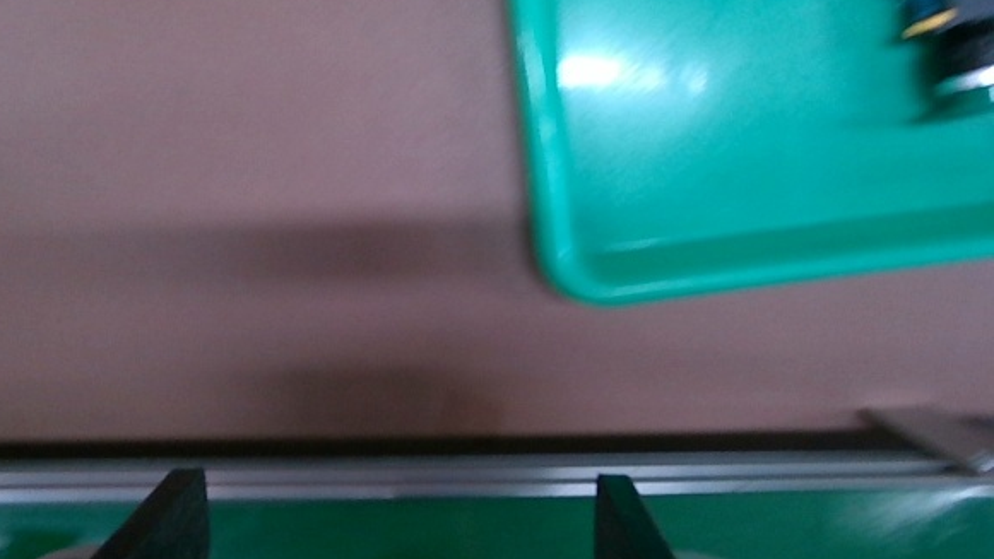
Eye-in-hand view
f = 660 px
### Move the jaws to point at the green-capped button at x=950, y=7: how far each way? [m] Tell me briefly.
Shift 0.211 metres to the right and 0.144 metres up.

### How far does the green tray at x=719, y=60 sit to either side of the jaws? [m] Tell me briefly.
My estimate is 0.131 metres to the right.

### Need the vertical delta between the gripper's pointing axis and the green tray at x=719, y=60 in gripper coordinates. [m] Tell me briefly.
About 0.128 metres up.

### What advance is still needed to bring the fingertips level with the green tray at x=719, y=60? [m] Tell me briefly.
Around 0.142 metres to go.

### Please report the distance between the lens and the green-capped button at x=950, y=7. [m] Tell me briefly.
The depth is 0.261 metres.

